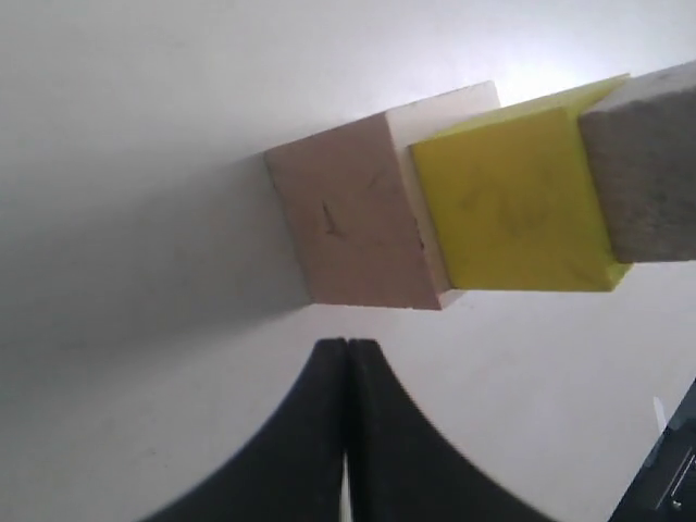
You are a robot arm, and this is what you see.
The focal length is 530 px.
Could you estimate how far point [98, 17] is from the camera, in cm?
21.0
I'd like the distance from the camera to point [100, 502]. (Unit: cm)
19.5
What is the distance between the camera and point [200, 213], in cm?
23.1
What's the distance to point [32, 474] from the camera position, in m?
0.181
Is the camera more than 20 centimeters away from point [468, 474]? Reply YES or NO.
NO
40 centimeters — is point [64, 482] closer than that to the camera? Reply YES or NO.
YES
